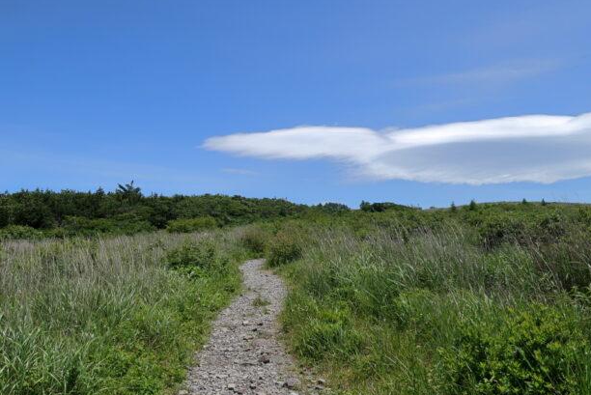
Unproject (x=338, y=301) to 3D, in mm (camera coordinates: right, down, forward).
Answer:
(824, 2060, 8233)

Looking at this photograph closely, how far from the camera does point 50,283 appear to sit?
23.7 ft

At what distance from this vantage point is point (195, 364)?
6.10 meters

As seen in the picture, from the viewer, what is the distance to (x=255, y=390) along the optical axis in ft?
16.9

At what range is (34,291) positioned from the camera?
679 centimetres

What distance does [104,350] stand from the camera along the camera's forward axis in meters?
4.91

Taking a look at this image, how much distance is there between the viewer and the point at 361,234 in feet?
56.0

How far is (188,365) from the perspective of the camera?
599 cm

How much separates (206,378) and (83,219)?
32882mm

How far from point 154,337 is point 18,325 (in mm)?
2143

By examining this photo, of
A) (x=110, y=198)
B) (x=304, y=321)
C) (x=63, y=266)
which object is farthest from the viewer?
(x=110, y=198)

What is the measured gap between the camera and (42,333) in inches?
182

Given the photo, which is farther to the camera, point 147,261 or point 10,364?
point 147,261

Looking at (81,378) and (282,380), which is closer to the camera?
(81,378)

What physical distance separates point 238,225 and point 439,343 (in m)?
33.0

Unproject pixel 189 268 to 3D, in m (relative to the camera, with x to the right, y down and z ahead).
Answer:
(-3.22, 2.18, 12.29)

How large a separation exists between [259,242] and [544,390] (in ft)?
67.4

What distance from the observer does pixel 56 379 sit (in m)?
3.68

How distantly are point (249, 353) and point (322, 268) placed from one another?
4303mm

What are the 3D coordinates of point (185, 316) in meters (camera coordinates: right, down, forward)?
(-2.17, 2.35, 7.98)

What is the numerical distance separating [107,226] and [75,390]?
31298 millimetres

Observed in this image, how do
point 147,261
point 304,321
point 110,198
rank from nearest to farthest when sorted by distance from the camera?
point 304,321, point 147,261, point 110,198

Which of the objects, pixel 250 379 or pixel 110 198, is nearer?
pixel 250 379
